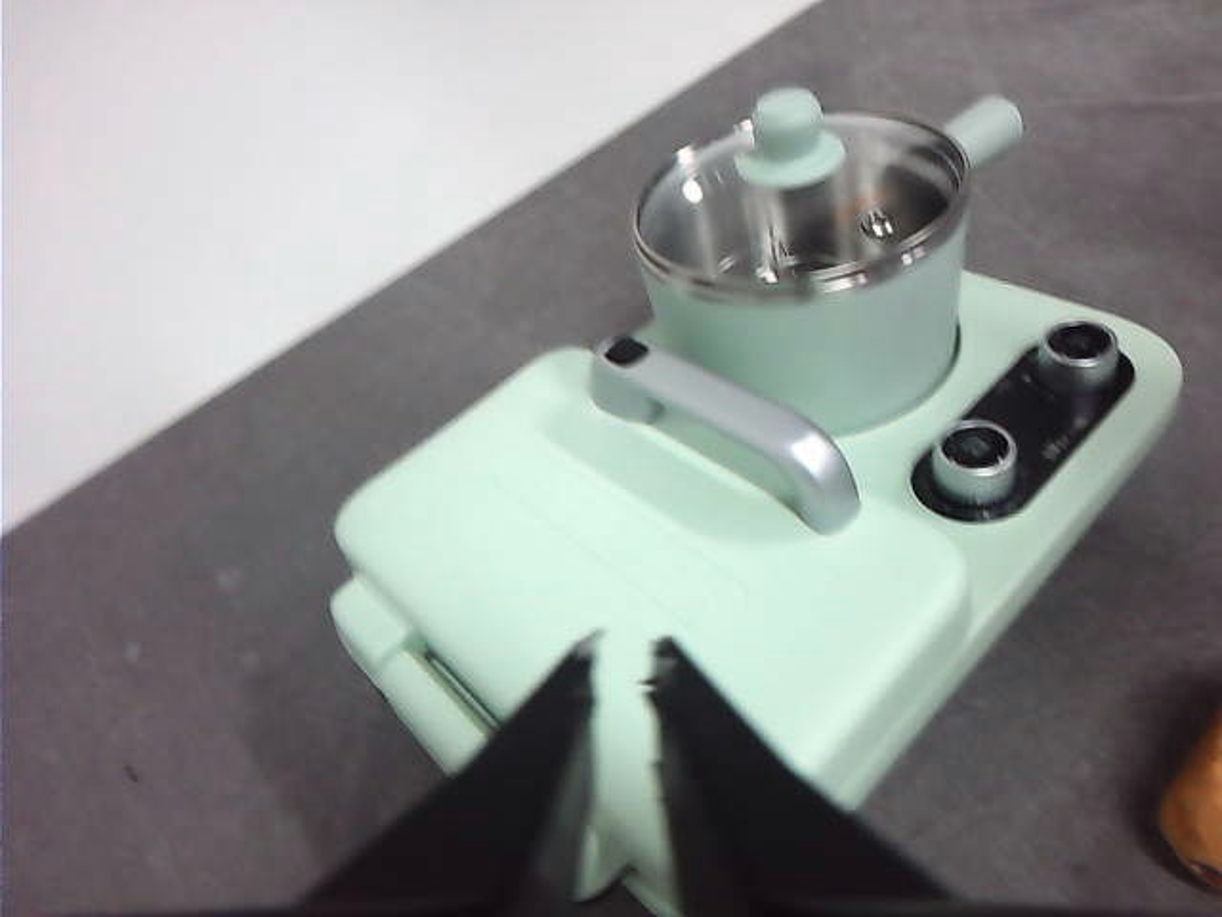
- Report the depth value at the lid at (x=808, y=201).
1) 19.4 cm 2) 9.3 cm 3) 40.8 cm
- 3)
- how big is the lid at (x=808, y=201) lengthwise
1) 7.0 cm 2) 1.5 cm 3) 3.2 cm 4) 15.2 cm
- 4)
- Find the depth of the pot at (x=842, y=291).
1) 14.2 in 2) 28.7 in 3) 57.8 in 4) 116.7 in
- 1)
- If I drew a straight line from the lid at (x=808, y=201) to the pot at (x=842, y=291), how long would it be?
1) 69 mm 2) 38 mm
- 1)
